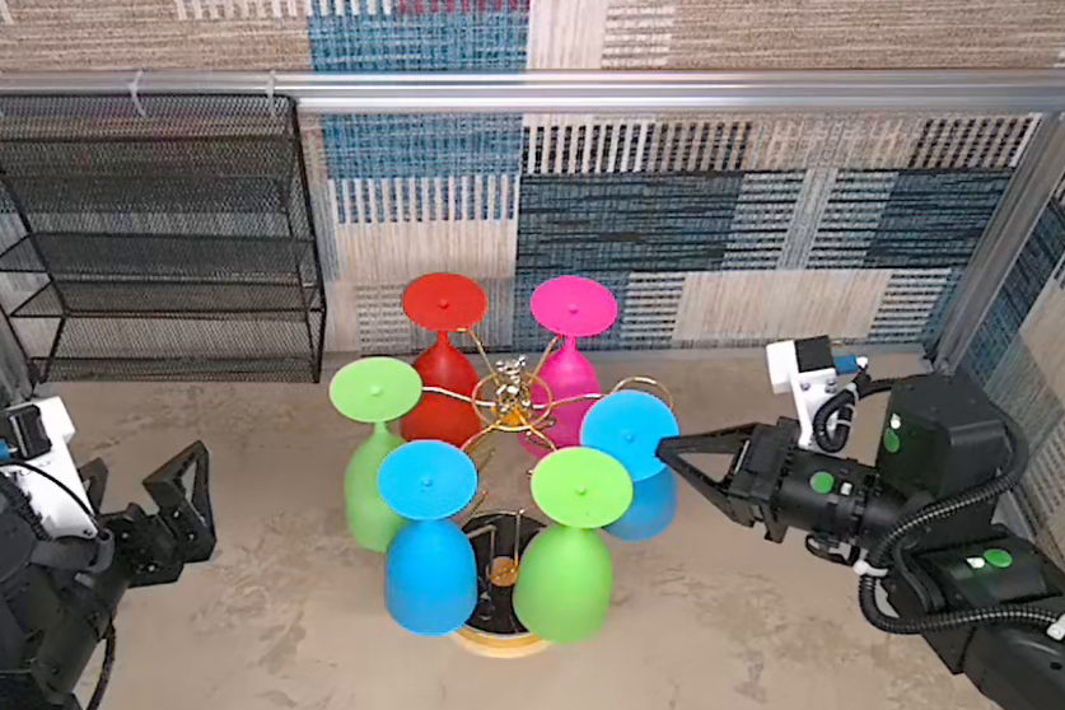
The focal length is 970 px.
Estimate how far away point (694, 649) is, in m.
0.984
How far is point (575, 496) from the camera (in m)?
0.717
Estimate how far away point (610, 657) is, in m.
0.981
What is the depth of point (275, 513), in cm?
108.7
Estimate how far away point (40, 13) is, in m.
0.905
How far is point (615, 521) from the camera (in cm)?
70.0
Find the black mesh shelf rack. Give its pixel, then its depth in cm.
(148, 238), 113.0 cm
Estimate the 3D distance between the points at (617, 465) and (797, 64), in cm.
51.4
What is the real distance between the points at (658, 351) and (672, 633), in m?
0.437
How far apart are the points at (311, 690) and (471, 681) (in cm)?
15.9
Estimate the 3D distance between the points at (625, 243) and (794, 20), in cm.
29.8
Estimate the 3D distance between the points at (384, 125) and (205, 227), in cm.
24.7
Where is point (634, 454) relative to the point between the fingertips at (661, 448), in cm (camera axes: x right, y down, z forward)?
-2.1, 0.5, -0.3
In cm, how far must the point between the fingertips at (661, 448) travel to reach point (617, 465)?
4.3
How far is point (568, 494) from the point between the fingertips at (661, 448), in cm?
8.8
